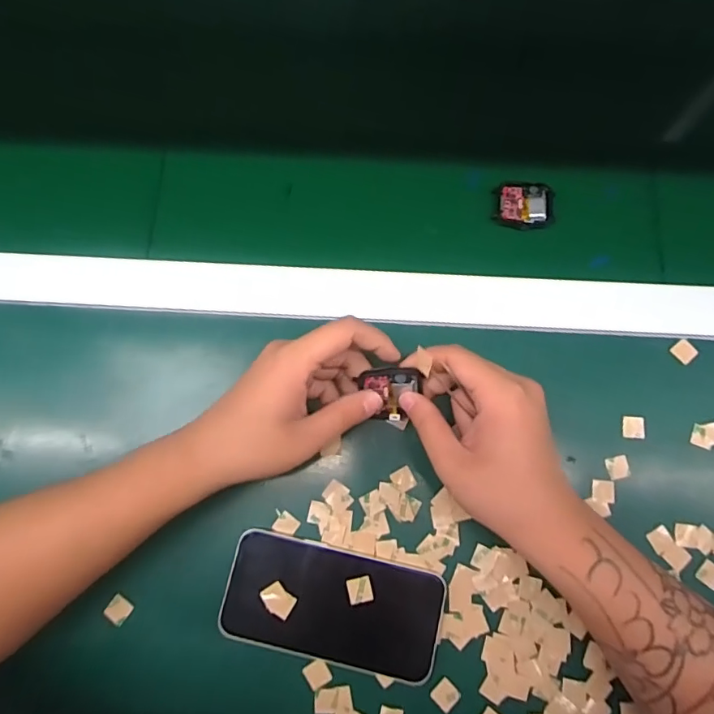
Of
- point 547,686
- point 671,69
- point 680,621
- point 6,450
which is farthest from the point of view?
point 671,69

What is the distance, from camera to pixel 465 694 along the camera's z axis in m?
0.34

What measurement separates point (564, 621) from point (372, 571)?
0.14 m

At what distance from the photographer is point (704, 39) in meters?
0.78

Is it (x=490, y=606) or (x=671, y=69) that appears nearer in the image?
(x=490, y=606)

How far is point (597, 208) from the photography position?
39.6 cm

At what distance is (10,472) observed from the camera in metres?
0.38

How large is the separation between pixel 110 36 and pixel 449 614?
889 mm

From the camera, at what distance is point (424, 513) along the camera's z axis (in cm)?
35.9

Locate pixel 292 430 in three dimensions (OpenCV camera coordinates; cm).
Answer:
(-3.9, 4.5, 30.4)

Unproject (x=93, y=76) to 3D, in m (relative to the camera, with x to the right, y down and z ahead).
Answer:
(-0.403, -0.429, 0.765)

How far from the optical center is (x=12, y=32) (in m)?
0.67

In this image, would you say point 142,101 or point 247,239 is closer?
point 247,239

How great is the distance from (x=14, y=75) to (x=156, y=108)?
0.672 feet

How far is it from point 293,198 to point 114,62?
1.893 ft

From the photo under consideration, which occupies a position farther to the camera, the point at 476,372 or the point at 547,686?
the point at 547,686

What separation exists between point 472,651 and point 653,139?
0.90m

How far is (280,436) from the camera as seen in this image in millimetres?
301

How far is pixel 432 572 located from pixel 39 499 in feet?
0.85

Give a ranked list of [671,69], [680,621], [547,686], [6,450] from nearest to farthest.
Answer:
1. [680,621]
2. [547,686]
3. [6,450]
4. [671,69]

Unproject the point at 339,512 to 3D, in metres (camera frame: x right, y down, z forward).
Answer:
(-0.013, 0.111, 0.359)

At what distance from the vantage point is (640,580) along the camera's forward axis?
28.3 cm

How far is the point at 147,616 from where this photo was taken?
35.4 cm
